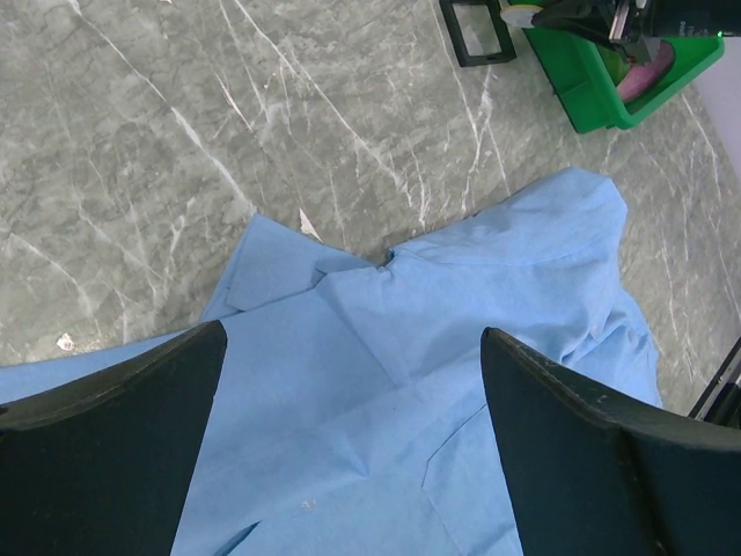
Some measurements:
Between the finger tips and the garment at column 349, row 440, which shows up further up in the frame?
The finger tips
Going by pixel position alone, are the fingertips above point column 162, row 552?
Yes
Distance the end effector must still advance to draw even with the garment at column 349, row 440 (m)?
Roughly 0.032 metres
